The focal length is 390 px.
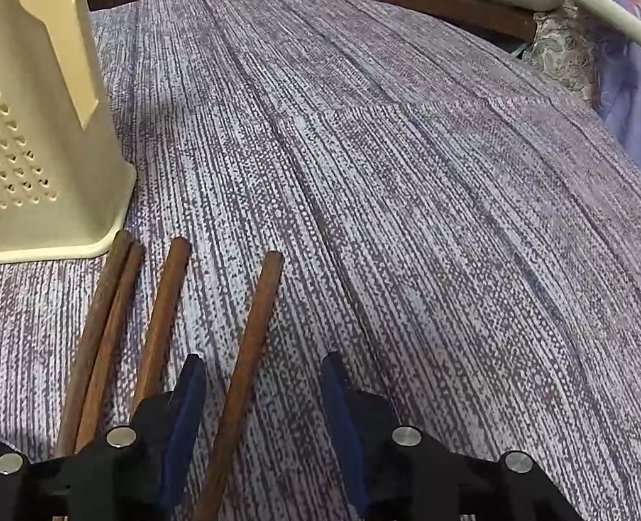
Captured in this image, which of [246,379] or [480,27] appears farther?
[480,27]

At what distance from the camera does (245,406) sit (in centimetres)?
11.8

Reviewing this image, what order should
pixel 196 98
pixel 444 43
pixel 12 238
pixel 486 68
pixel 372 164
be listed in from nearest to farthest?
pixel 12 238, pixel 372 164, pixel 196 98, pixel 486 68, pixel 444 43

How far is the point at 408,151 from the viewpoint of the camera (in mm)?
205

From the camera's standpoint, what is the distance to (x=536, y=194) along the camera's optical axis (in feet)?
0.634

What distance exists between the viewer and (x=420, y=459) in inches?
2.83

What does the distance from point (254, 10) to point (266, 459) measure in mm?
406

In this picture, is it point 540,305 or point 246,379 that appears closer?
point 246,379

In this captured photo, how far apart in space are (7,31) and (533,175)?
0.833 ft

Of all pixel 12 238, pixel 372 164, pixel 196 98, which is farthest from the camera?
pixel 196 98

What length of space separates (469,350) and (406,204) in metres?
0.075

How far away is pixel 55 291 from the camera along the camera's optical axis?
0.137 m

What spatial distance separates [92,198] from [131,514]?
4.88 inches

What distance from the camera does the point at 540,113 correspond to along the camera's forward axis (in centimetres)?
25.6

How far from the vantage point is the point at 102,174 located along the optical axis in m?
0.142

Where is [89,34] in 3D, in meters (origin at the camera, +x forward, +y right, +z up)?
(0.116, -0.090, 0.094)

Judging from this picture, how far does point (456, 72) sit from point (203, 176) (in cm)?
22.8

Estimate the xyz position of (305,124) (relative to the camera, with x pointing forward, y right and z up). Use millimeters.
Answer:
(212, -7, 78)

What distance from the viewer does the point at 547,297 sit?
0.153 m

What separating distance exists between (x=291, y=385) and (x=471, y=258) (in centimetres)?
9.6

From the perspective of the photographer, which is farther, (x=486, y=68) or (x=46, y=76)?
(x=486, y=68)

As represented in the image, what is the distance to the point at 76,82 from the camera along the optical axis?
11.9cm

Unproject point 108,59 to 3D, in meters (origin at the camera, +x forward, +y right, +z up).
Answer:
(0.274, -0.183, 0.184)
